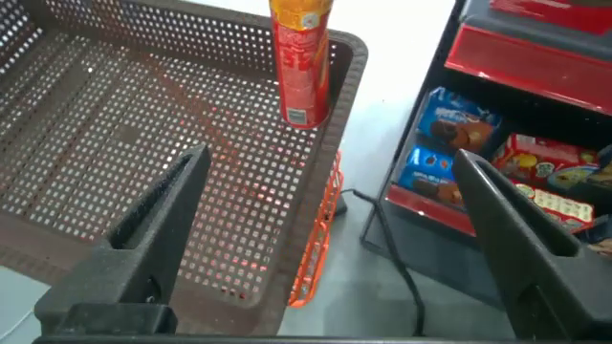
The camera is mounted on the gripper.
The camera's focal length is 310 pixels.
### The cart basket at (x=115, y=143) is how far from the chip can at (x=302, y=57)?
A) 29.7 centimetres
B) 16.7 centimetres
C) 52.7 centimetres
A

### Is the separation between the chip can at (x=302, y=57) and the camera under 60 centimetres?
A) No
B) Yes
B

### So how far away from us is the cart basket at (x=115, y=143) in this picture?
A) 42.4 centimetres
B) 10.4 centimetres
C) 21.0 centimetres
A

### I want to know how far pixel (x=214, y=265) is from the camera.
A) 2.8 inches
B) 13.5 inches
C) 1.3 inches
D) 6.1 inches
B

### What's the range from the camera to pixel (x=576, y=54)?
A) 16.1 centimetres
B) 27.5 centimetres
B

